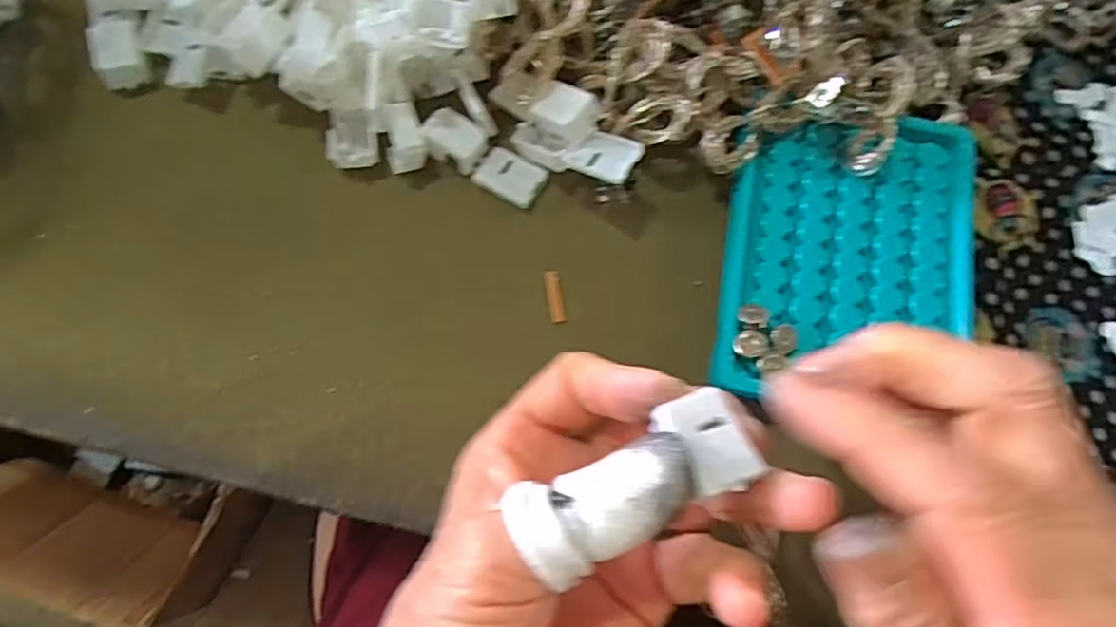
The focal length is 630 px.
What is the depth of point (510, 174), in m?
0.273
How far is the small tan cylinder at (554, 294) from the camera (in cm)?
26.2
